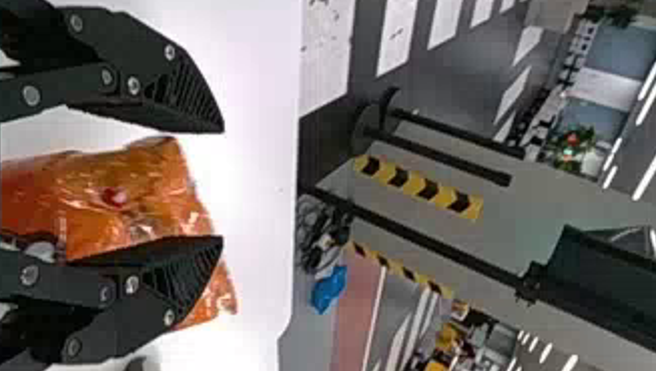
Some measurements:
- pixel [448, 215] depth (from camera): 2.4 m.
- sensor-to-pixel [328, 341] distance: 3.6 m.
- depth at pixel [424, 337]: 8.5 m.
- pixel [648, 71] depth estimate: 11.2 m.
